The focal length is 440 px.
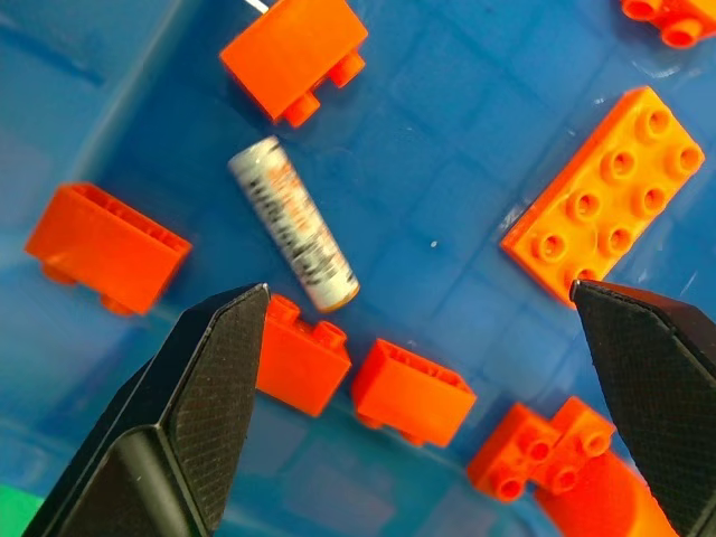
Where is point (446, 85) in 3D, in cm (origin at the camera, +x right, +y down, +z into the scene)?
(2.9, -5.5, 13.3)

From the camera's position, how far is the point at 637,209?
0.468ft

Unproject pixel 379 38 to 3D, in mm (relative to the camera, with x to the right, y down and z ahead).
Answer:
(8, -66, 125)

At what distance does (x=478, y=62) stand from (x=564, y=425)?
0.127m

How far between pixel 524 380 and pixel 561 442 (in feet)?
0.081

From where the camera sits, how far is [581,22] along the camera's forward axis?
0.138m

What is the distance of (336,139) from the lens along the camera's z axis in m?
0.127

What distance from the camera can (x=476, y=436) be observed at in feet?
0.519

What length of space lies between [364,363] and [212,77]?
9.4 cm

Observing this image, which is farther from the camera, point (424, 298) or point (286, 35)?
point (424, 298)

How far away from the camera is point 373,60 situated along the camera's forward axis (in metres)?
0.126

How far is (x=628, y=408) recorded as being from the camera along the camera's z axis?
80mm

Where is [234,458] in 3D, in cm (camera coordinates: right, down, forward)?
(-2.0, 3.2, 7.4)

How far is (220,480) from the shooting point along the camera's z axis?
0.224 ft

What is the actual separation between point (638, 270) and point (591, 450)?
0.067 metres

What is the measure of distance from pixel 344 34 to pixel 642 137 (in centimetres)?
10.0

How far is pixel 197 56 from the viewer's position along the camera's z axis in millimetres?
113

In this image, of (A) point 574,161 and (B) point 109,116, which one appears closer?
(B) point 109,116

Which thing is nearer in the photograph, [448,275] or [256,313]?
[256,313]

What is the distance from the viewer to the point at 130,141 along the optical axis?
114mm

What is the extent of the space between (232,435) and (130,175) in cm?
7.7
